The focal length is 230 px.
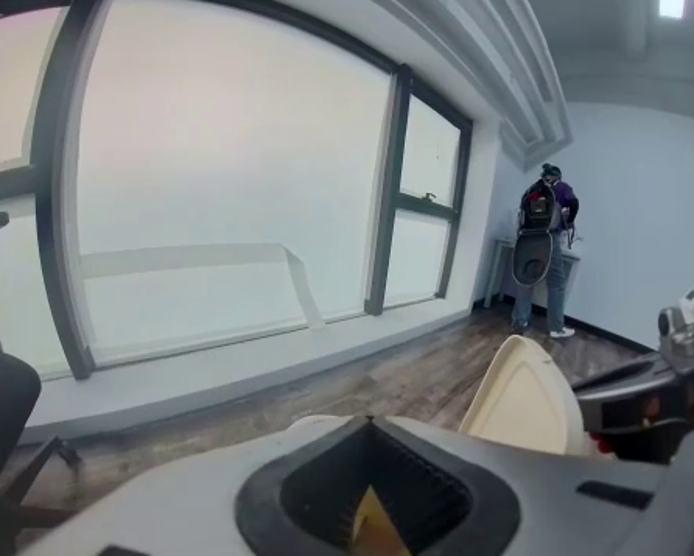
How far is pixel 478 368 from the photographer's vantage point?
1197 mm

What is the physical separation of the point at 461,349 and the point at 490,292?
1233 millimetres

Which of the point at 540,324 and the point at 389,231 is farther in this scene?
the point at 540,324

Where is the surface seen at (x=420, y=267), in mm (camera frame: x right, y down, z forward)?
(640, -100, 1974)

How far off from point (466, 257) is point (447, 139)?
1056 mm

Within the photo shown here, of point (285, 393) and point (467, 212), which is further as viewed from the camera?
point (467, 212)

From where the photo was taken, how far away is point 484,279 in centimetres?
215.6

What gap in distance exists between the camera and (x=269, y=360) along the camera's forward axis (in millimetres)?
1020

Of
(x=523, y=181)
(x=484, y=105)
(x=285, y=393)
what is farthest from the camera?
(x=523, y=181)

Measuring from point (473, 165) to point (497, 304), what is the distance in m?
1.59

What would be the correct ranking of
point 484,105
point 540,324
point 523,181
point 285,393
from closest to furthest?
point 285,393 < point 484,105 < point 540,324 < point 523,181

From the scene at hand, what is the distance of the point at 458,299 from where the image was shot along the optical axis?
6.838 feet

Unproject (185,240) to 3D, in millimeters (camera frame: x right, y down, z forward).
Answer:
(-710, -174, 939)

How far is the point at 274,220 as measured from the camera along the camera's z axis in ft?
3.83

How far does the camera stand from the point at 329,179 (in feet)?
4.22

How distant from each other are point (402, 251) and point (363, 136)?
85.6 centimetres

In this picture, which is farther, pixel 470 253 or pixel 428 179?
pixel 470 253

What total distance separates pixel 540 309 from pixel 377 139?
257.9cm

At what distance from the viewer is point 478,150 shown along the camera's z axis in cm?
180.8

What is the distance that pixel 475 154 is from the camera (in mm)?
1836

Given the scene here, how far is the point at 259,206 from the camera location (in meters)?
1.10

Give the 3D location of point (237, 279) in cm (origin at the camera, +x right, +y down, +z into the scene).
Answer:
(-54.4, 0.2, 111.8)

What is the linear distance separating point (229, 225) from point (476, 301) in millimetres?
2256
